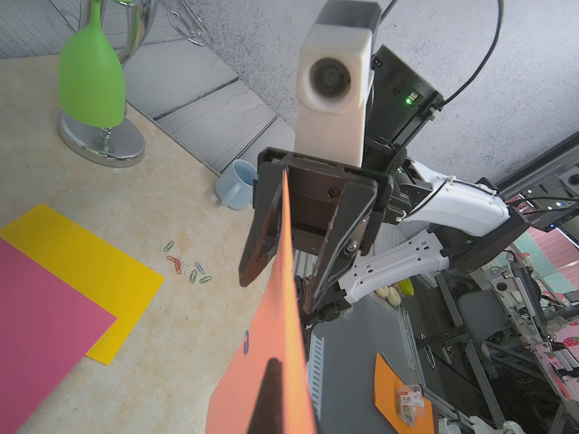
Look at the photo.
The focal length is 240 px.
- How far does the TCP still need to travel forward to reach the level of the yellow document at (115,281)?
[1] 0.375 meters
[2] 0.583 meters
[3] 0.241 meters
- [3]
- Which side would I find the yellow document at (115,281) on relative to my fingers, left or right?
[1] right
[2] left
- [2]
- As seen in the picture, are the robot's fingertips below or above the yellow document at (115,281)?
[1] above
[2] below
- [2]
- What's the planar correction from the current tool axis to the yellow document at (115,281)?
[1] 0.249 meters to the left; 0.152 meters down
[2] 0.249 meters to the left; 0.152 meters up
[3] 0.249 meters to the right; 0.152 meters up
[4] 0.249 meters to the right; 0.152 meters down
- [1]
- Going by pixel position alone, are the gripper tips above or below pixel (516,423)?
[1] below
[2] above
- [2]
